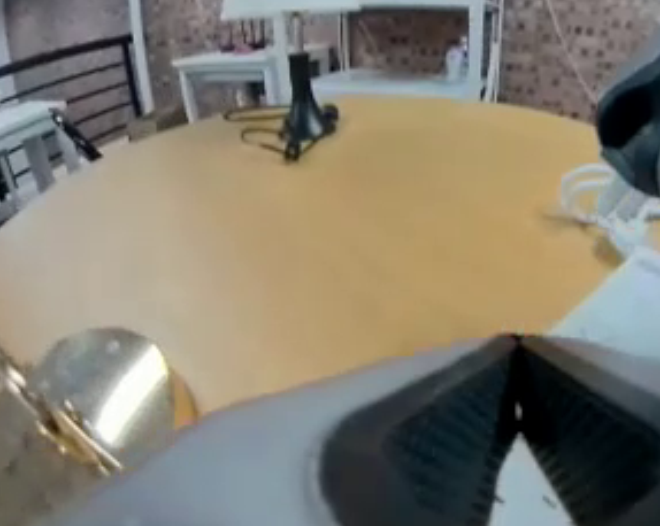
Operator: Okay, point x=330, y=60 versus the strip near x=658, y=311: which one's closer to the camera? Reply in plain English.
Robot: The strip near x=658, y=311 is closer.
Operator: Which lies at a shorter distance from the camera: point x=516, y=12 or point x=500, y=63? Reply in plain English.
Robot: Looks like point x=516, y=12.
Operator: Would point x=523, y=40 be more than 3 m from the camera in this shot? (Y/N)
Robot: N.
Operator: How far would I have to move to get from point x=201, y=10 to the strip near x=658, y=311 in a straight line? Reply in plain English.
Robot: About 3.02 m, straight-line.
